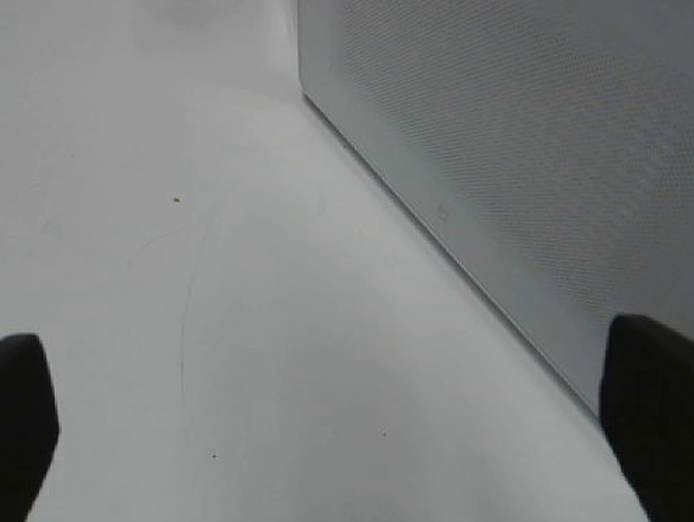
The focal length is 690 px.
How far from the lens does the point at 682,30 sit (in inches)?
9.26

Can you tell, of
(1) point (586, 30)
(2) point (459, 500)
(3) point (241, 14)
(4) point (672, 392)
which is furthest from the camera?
(3) point (241, 14)

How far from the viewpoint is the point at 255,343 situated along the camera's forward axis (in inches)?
16.04

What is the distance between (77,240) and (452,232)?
242mm

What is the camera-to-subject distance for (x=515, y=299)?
15.92 inches

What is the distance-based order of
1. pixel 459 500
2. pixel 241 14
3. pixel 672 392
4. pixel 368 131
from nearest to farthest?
pixel 672 392
pixel 459 500
pixel 368 131
pixel 241 14

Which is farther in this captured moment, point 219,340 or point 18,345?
point 219,340

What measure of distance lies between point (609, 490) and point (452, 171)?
184 mm

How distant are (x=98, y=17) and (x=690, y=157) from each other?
20.51 inches

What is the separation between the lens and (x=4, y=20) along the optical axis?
1.956 ft

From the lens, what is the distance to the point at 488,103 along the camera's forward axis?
0.34m

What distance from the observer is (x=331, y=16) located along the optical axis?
44.0cm

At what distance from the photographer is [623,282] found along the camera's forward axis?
0.32 metres

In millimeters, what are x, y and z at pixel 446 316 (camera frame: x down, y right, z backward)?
(33, 60, -422)

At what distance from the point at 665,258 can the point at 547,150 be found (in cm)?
7.0

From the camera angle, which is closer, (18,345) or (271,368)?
(18,345)

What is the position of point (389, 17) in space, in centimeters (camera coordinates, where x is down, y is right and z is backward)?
(-13.7, 2.4, -38.4)

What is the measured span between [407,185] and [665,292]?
0.19 m

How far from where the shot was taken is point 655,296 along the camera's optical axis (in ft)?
0.99

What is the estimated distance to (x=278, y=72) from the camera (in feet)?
1.84

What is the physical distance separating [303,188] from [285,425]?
0.17m

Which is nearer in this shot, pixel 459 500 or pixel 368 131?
pixel 459 500

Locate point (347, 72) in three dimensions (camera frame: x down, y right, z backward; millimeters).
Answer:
(-126, 0, -457)
